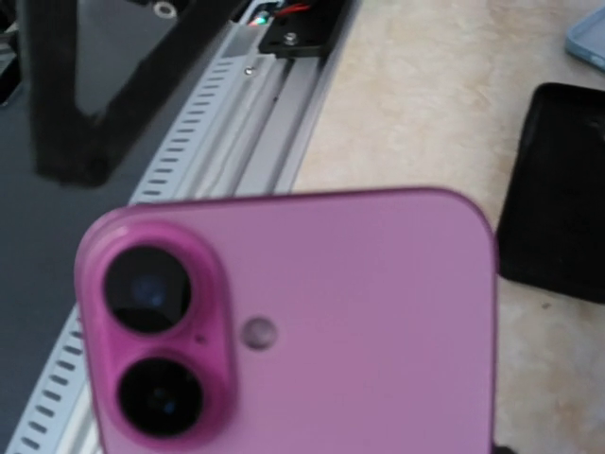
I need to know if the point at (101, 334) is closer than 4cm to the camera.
nope
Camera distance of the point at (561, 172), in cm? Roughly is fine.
27
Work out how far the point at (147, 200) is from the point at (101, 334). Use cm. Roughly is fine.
30
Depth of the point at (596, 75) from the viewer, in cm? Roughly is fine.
31
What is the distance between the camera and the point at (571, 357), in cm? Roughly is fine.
21
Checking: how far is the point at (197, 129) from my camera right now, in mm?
389
